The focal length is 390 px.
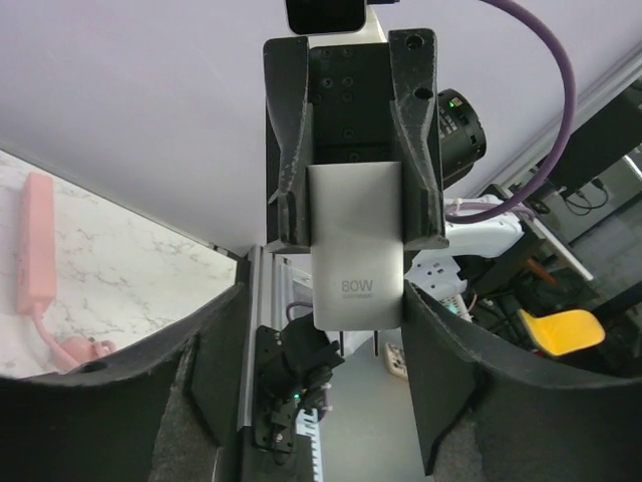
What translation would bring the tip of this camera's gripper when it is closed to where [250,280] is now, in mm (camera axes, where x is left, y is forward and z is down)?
(143, 594, 54)

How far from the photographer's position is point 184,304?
597mm

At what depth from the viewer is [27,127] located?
61.8cm

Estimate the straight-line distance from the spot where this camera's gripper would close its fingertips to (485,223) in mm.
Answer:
321

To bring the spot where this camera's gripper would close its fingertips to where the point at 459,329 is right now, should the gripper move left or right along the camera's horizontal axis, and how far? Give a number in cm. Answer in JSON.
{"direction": "right", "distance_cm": 3.4}

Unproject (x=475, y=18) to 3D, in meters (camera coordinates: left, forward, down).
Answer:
(-0.230, 0.600, -0.344)

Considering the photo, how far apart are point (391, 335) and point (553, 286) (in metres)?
3.098

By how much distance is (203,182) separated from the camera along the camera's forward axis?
0.719 m

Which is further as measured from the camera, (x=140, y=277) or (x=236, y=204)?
(x=236, y=204)

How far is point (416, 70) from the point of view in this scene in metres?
0.168

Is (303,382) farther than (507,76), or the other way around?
(507,76)

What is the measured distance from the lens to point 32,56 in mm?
561

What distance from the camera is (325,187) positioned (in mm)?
125

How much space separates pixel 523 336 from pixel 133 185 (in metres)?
3.355

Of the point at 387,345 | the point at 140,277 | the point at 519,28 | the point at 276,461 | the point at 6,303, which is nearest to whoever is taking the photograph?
the point at 6,303

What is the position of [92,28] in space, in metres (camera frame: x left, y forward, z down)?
(0.329, 0.547, -0.300)

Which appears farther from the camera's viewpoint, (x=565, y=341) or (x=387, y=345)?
(x=565, y=341)

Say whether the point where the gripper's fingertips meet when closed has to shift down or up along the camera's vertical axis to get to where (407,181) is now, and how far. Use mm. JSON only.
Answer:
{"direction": "up", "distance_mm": 37}

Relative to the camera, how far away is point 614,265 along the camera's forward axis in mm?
3604

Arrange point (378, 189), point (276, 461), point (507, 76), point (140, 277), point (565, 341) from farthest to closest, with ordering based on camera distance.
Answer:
1. point (565, 341)
2. point (507, 76)
3. point (140, 277)
4. point (276, 461)
5. point (378, 189)

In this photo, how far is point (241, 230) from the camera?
0.797 metres

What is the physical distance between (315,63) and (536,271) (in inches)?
145.80

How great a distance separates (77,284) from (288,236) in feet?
1.681

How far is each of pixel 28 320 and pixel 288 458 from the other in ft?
1.190

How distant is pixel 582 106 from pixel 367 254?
773 millimetres

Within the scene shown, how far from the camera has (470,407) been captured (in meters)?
0.071

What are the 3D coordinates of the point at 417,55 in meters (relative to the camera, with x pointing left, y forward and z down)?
(-0.040, 0.172, -0.082)
